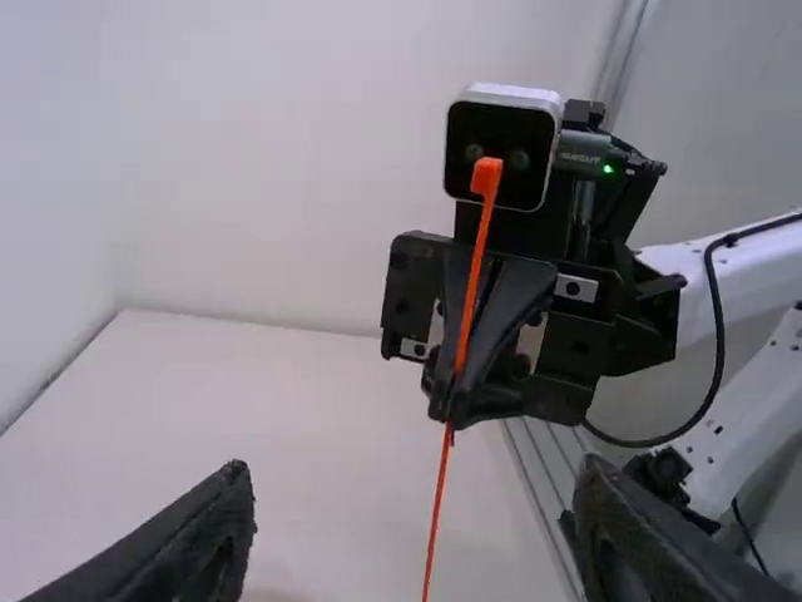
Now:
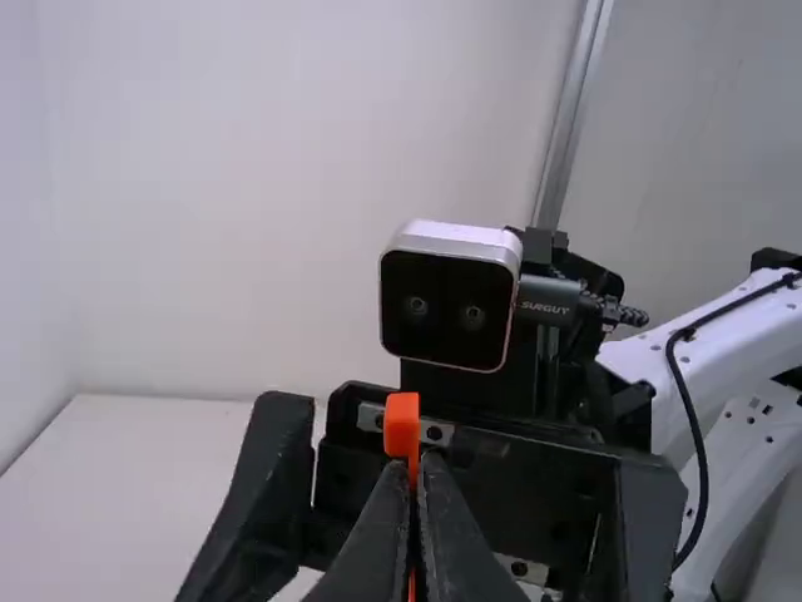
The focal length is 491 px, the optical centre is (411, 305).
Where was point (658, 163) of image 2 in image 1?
[711, 111]
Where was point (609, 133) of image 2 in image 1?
[664, 76]
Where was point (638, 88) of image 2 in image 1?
[700, 28]
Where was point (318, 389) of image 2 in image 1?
[351, 319]
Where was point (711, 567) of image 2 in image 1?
[732, 484]
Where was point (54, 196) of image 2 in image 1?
[109, 110]
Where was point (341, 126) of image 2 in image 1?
[391, 54]
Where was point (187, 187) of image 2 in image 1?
[236, 109]
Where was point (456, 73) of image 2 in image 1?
[512, 4]
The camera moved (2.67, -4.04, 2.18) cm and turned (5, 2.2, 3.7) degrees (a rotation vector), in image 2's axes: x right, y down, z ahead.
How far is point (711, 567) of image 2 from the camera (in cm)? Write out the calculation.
In image 1: (732, 484)
Lens distortion: small
With the camera's turn undone = (732, 484) rotated by (-5, -2.2, -3.7) degrees = (728, 508)
Shift in y = 508 − 567 = -59 px
Pixels from centre = 508 − 305 = 203 px
Depth = (focal length × move down − pixels from centre × move ahead) / shift = (491 × (-4.04) − 203 × 2.18) / (-59) = (-1983.64 − 442.54) / (-59) = -2426.18 / (-59) = 41.1 cm
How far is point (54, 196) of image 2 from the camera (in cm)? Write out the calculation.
In image 1: (109, 110)
Lens distortion: small
With the camera's turn undone = (109, 110) rotated by (-5, -2.2, -3.7) degrees = (81, 174)
Shift in x = 81 − 54 = 27 px
Pixels from centre = 81 − 411 = -330 px
Depth = (focal length × move right − pixels from centre × move ahead) / shift = (491 × 2.67 − (-330) × 2.18) / 27 = (1310.97 − (-719.4)) / 27 = 2030.37 / 27 = 75.2 cm
